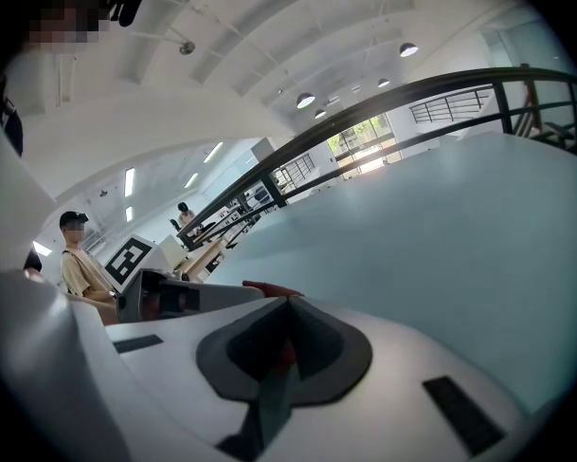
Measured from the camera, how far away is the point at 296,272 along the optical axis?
0.254 m

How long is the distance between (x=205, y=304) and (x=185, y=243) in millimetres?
1829

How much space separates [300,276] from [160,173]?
17.837 ft

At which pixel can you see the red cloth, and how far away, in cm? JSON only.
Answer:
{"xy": [271, 288], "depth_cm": 13.8}

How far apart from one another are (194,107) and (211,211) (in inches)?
102.75

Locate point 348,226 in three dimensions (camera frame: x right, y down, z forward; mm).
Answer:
(125, -9, 286)

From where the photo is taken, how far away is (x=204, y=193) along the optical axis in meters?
5.499

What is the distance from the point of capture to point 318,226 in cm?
35.5

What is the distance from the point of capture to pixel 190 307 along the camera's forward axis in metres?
0.111

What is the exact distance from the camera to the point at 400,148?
0.476m

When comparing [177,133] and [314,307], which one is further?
[177,133]

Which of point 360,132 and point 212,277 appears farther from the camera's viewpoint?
point 360,132

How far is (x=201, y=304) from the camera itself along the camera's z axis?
0.113 meters

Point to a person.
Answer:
(74, 260)

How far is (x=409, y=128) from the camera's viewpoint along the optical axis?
3.854m

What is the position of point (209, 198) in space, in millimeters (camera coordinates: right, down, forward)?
(-3369, -1353, 5550)

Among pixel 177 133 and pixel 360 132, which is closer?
pixel 177 133

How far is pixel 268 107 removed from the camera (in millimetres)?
4315

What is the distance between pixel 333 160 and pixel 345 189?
7.018m
